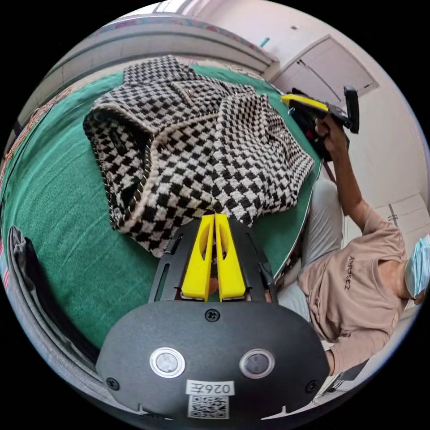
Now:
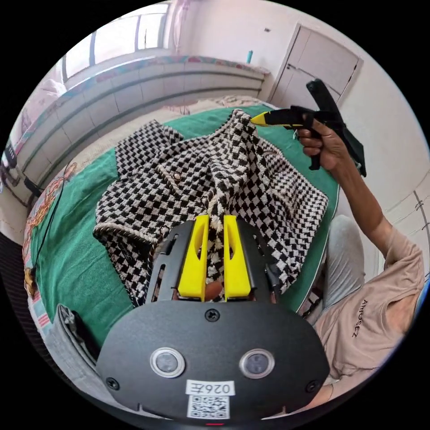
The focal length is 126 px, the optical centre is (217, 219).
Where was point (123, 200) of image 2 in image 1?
[130, 96]
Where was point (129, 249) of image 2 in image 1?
[123, 138]
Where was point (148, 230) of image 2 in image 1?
[152, 124]
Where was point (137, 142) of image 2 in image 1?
[150, 66]
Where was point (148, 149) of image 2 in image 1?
[161, 73]
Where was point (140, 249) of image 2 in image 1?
[138, 140]
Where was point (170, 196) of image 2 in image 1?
[181, 103]
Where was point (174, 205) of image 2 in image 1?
[183, 110]
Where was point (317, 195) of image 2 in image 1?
[306, 156]
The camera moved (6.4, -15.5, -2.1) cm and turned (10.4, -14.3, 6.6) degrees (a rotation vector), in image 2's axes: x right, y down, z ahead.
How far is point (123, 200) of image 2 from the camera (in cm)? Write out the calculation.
In image 1: (130, 96)
Lens distortion: too large to triangulate
Estimated depth ≈ 24.9 cm
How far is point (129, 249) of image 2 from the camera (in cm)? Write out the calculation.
In image 1: (123, 138)
Lens distortion: too large to triangulate
Estimated depth ≈ 23.2 cm
